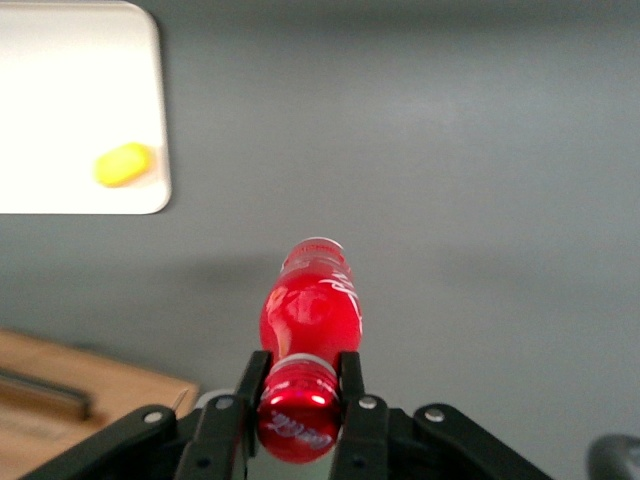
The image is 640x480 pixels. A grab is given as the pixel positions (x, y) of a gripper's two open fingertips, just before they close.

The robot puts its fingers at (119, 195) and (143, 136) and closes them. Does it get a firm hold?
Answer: Yes

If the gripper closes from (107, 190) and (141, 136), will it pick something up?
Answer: Yes

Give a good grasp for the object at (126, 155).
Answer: [[112, 143], [138, 187]]

